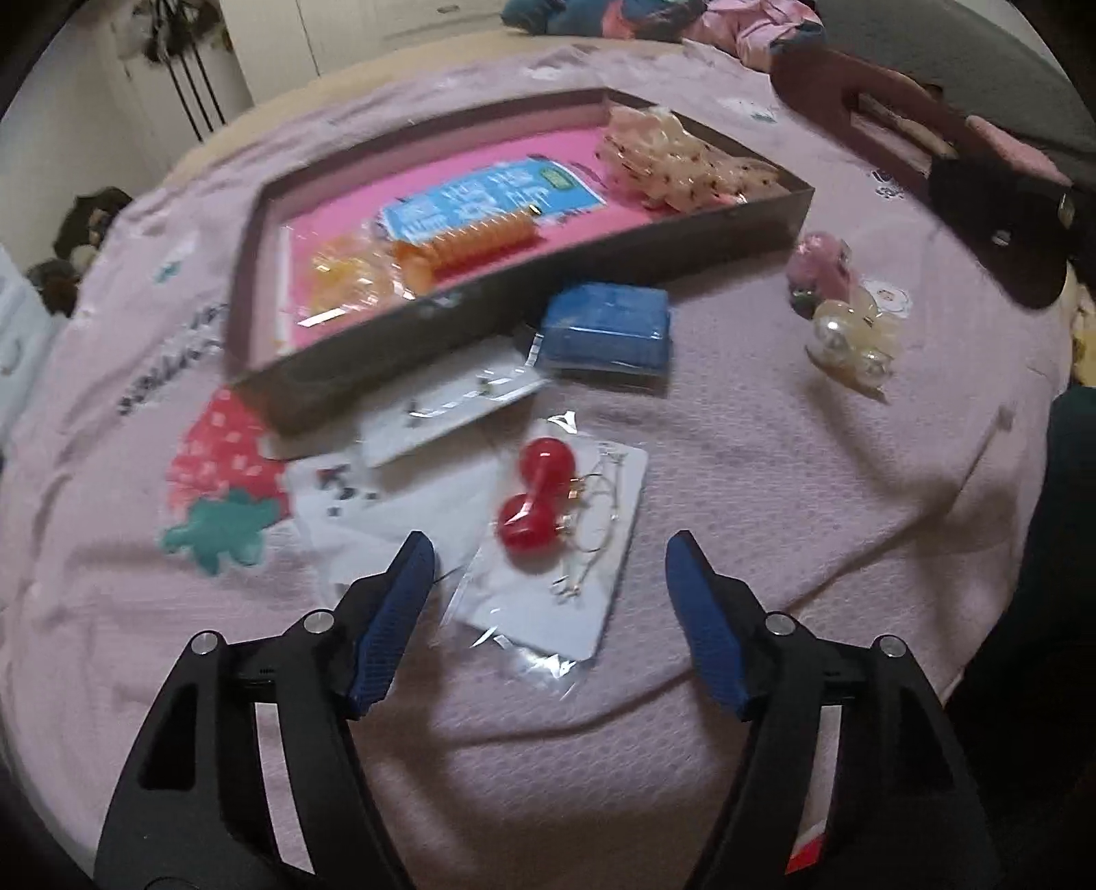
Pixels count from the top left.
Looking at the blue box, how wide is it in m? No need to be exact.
Roughly 0.04 m.
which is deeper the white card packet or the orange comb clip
The orange comb clip.
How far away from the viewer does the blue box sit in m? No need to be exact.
Roughly 0.14 m.
